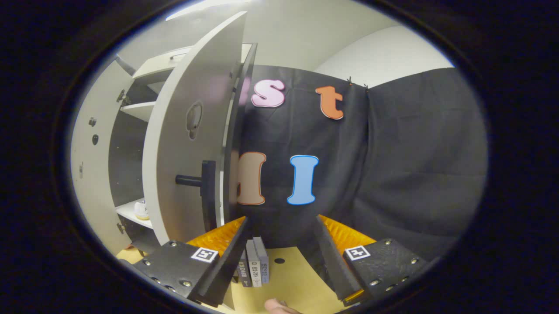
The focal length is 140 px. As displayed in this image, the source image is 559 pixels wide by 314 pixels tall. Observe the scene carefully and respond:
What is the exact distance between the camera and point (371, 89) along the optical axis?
0.824 meters

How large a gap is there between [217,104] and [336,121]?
763mm

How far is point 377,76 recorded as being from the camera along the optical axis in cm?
77.5

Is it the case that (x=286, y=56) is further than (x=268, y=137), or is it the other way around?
(x=286, y=56)

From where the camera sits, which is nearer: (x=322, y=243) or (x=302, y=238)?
(x=322, y=243)

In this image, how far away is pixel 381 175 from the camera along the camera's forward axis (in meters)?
0.703

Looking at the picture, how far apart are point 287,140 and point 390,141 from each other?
66.1cm

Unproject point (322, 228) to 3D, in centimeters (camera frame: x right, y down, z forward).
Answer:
(4.0, 7.4, 11.5)

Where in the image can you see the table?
(288,283)

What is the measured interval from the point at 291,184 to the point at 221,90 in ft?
2.083

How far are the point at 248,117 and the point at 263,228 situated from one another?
2.385 ft

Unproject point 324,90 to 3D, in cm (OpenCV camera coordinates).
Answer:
(30.0, -53.3, 81.0)

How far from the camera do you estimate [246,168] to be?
27.54 inches

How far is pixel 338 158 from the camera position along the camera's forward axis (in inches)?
31.50

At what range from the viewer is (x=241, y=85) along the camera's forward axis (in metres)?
0.332

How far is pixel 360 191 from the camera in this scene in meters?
0.828

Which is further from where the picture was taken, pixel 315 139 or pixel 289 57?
pixel 289 57

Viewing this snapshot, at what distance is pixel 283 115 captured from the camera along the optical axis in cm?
75.5
